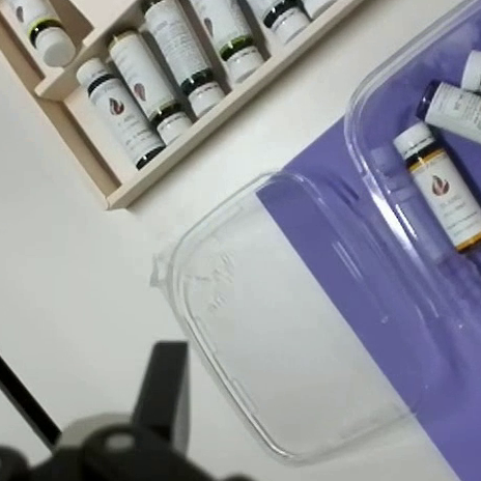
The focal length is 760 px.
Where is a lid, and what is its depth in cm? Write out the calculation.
Pixel: (285, 317)
Opposite edges: (222, 202), (380, 427)
Size in the image = √((380 - 222)² + (427 - 202)²) = 275 px
Physical size ≈ 17.9 cm
Depth = focal length · physical size / size in the image = 760 · 17.9 / 275 = 49.5 cm
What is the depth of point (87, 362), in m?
0.551
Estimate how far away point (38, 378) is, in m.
0.566
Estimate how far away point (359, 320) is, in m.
0.484
